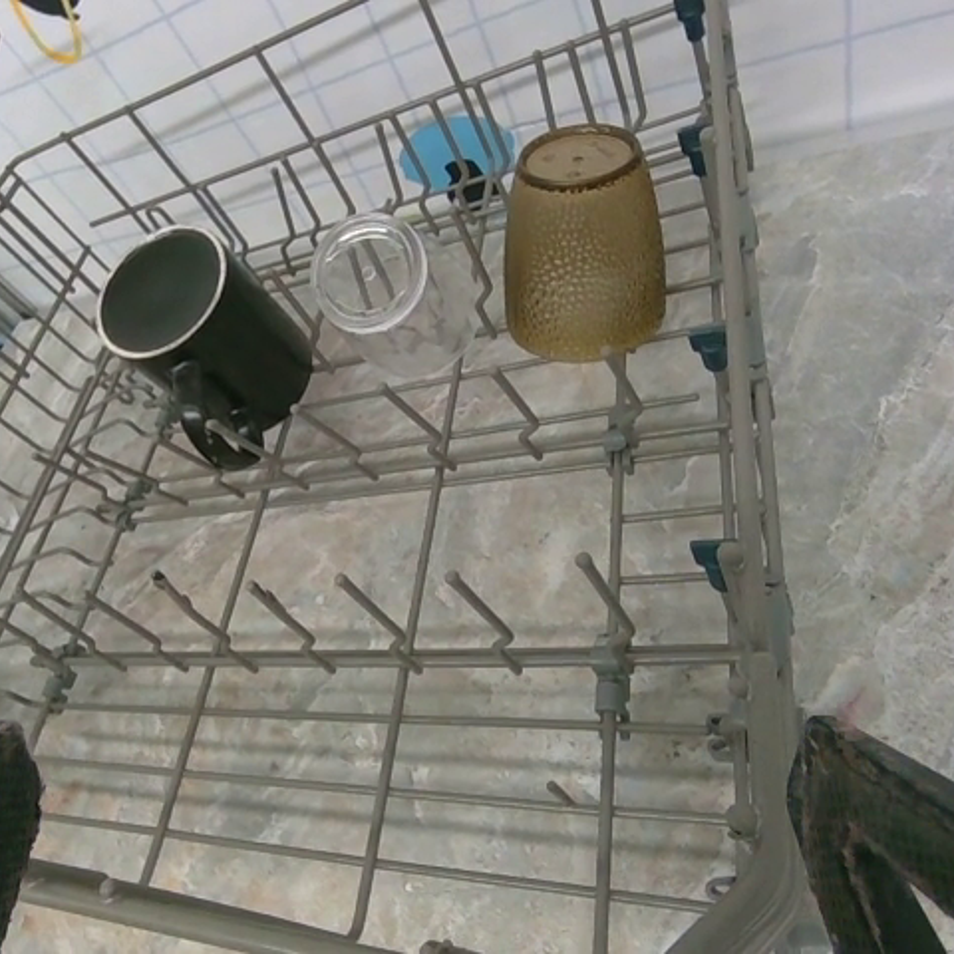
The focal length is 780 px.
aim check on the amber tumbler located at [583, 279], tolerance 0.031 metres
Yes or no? No.
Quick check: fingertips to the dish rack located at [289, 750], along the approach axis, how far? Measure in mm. 209 millimetres.
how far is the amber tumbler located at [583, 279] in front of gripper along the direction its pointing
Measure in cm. 25.3 centimetres.
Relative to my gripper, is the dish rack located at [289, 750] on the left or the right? Left.
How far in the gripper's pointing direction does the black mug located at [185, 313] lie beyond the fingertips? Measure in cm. 31.4 centimetres.
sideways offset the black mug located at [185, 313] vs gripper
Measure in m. Left 0.111 metres.
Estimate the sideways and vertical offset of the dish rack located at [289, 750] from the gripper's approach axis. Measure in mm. Left 56 millimetres, down 209 millimetres.
